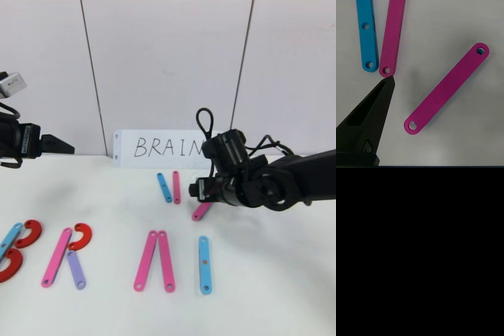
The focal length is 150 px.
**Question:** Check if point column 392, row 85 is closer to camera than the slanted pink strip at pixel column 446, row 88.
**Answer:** yep

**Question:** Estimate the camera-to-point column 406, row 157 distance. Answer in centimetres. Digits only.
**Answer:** 17.8

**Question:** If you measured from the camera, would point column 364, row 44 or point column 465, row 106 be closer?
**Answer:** point column 465, row 106

